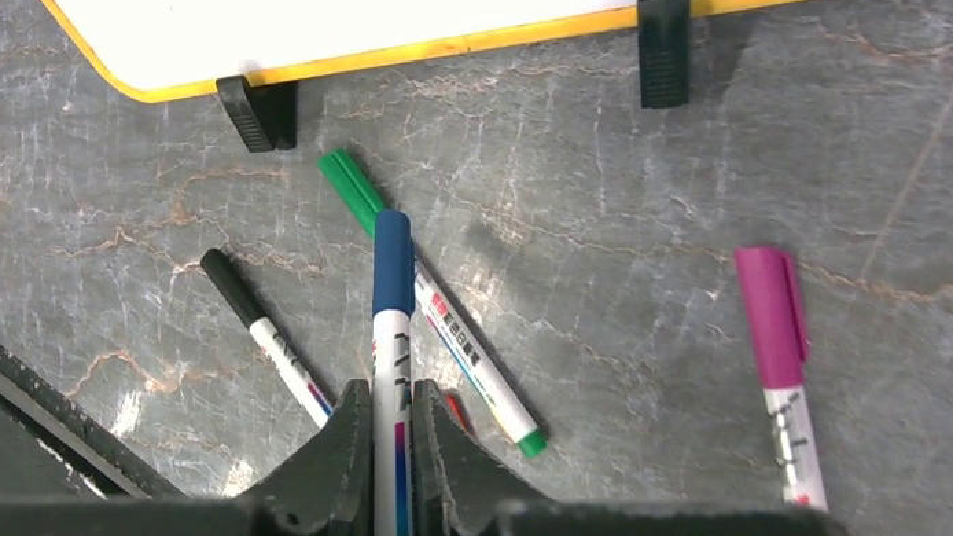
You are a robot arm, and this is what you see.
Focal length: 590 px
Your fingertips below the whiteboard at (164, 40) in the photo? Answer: Yes.
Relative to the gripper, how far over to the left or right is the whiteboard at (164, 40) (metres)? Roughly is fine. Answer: About 0.09 metres left, I think.
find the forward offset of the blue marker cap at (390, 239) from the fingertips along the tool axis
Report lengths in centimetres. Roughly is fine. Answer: Roughly 5 centimetres.
